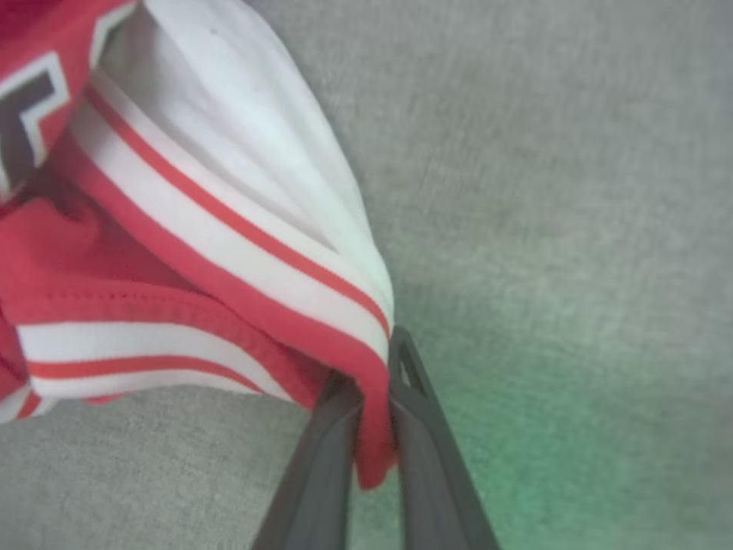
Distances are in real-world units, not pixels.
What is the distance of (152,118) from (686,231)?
0.148m

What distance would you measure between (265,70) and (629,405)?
13.3 cm

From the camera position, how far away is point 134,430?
11.6 centimetres

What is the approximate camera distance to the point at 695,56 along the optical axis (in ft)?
0.349

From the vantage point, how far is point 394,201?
0.110 meters

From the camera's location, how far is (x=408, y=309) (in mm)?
108

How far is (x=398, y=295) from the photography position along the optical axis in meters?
0.108

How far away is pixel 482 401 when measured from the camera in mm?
105

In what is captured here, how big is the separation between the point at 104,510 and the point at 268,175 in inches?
4.66

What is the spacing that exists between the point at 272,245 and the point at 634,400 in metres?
0.106

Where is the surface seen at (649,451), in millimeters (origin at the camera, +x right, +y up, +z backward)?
(77, -48, -100)

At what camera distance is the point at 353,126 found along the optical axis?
0.112m

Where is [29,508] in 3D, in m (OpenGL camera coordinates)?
(-0.113, -0.079, -0.120)

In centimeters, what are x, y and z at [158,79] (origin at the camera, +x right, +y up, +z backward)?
(-5.3, 5.0, -9.4)

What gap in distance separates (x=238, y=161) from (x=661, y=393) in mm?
129

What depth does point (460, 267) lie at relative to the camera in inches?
4.22

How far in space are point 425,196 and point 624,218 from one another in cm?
5.6

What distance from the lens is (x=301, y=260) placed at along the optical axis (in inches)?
3.61
